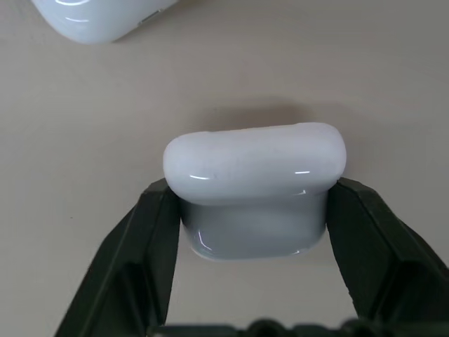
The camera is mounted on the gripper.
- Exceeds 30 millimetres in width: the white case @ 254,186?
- yes
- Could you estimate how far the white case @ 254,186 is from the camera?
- around 7.6 centimetres
